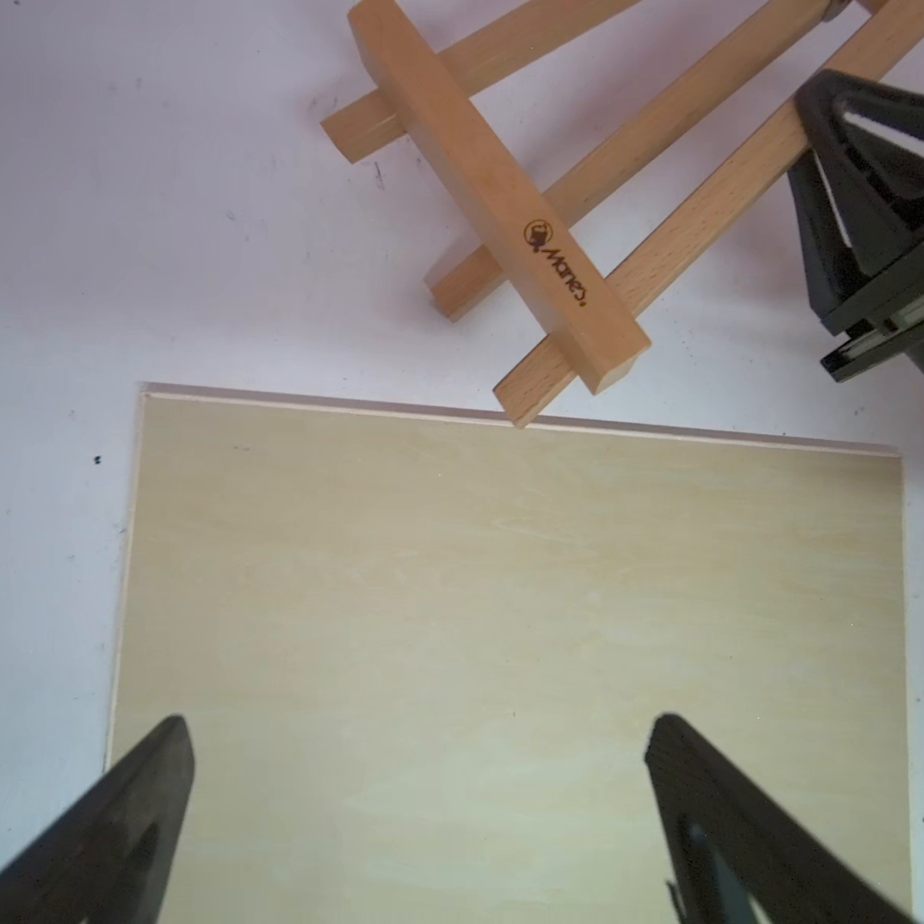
<question>Does the pale wooden easel located at column 637, row 152 lie left or right of the jaws?</question>
<answer>Right</answer>
<question>Homework: in the wrist camera image, how far above or below the gripper axis is the pale wooden easel located at column 637, row 152, in cm?</question>
<answer>Up by 9.7 cm</answer>
<question>Give me the depth of the pale wooden easel located at column 637, row 152. (Unit: cm)</question>
<answer>23.8 cm</answer>
